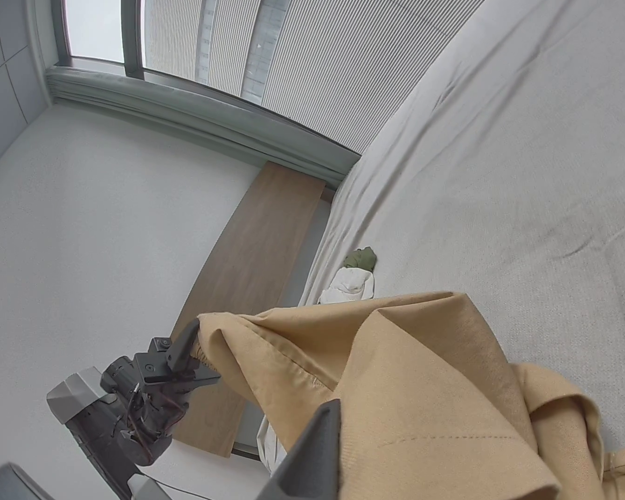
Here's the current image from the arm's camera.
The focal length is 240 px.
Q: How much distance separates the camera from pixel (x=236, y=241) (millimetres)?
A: Relative to the camera, pixel (x=236, y=241) sits at a depth of 1179 millimetres.
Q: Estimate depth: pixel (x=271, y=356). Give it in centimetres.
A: Pixel (x=271, y=356) has a depth from the camera of 17.3 centimetres.
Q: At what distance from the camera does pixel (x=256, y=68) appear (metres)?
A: Pixel (x=256, y=68) appears at a camera distance of 1.140 metres.
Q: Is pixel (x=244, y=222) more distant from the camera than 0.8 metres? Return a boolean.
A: True
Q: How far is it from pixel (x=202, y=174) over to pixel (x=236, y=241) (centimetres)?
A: Pixel (x=236, y=241) lies at a distance from pixel (x=202, y=174) of about 53.7 centimetres.
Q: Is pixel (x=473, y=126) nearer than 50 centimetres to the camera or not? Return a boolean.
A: True
